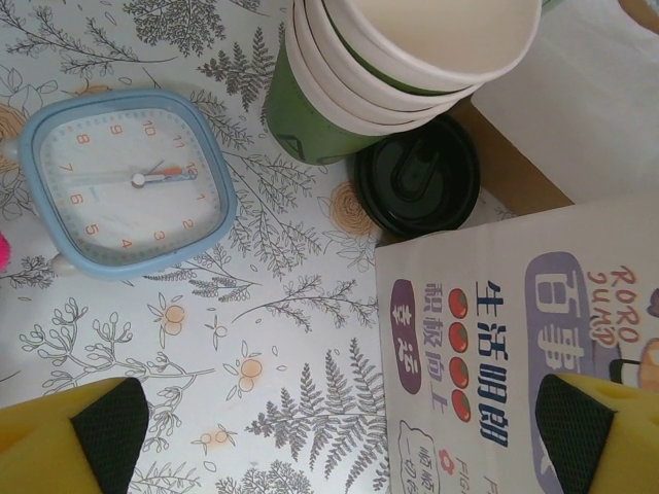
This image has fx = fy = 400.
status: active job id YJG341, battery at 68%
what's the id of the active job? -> YJG341
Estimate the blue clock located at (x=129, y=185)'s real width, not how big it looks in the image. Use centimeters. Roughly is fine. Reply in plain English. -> About 9 centimetres across.
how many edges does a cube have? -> a cube has 12 edges.
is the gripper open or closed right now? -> the gripper is open, with its two fingers well apart.
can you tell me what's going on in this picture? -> a gripper with yellow and black fingers is over a surface with a botanical print, where there's a small clock, some stacked green and white cups, a dark lid and a paper bag with chinese writing.
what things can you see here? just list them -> clock, stacked paper cups, dark lid, printed paper bag, patterned tablecloth
